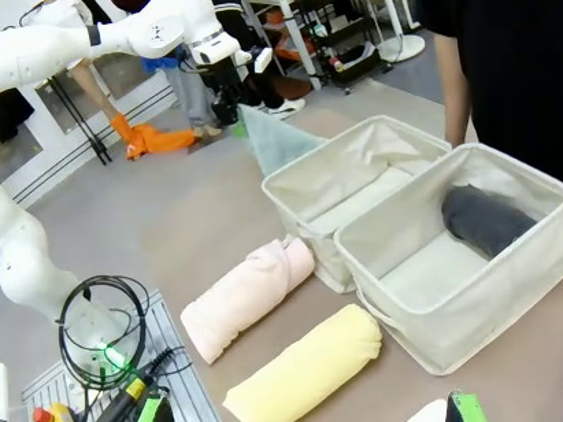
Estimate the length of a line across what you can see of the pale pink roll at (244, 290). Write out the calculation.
Physical size ≈ 9.2 cm
Edge pixels: (228, 272), (265, 314)
Size in pixels = √((265 − 228)² + (314 − 272)²) = 56 px
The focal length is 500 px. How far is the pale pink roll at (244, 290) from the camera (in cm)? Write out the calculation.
Depth = focal length × physical size / size in pixels = 500 × 9.2 / 56 = 82.1 cm
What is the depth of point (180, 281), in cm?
98.0
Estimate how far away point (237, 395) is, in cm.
63.7
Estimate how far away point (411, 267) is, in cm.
78.4
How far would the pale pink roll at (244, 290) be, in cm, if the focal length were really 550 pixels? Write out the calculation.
Depth = focal length × physical size / size in pixels = 550 × 9.2 / 56 = 90.4 cm
